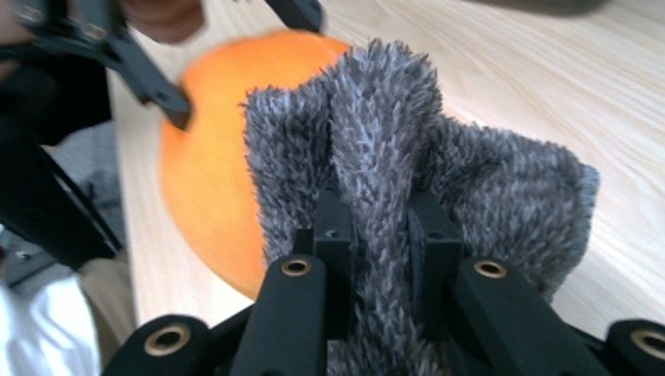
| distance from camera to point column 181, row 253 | 8.7 inches. |
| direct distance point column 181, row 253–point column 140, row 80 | 4.6 inches. |
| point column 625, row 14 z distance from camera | 9.6 inches. |
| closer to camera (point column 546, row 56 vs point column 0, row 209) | Point column 546, row 56. |
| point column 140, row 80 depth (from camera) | 5.5 inches. |
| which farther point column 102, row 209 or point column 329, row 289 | Point column 102, row 209. |
